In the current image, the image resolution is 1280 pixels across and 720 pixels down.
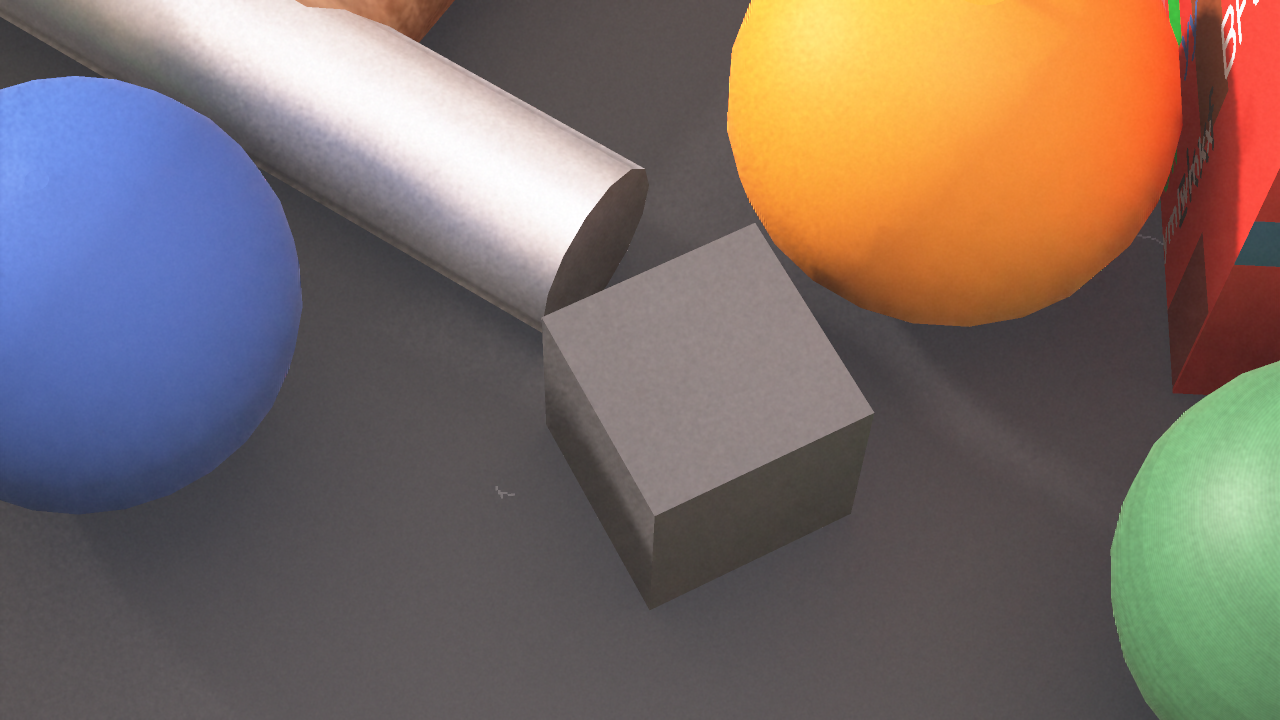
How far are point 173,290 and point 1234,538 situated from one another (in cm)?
12.9

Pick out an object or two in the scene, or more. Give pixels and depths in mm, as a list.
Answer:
- ball (132, 295): 285 mm

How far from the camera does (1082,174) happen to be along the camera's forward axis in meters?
0.30

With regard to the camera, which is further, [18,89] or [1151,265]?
[1151,265]

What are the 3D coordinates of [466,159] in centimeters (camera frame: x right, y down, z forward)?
(-2.4, -2.7, 32.4)

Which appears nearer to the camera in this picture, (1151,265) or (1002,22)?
(1002,22)

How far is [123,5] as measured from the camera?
33.8cm

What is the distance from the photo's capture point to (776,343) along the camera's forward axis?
0.30 m

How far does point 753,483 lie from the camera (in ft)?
0.99

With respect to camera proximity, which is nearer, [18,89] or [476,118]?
[18,89]

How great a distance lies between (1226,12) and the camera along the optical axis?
0.32 metres

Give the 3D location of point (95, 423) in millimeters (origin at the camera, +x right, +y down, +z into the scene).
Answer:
(-66, 8, 288)

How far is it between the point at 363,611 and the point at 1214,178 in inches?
5.04

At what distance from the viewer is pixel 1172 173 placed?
1.132ft

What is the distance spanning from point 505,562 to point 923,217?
0.07 metres

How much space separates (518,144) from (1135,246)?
3.68 inches

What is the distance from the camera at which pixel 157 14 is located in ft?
1.10

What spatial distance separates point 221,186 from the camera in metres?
0.30
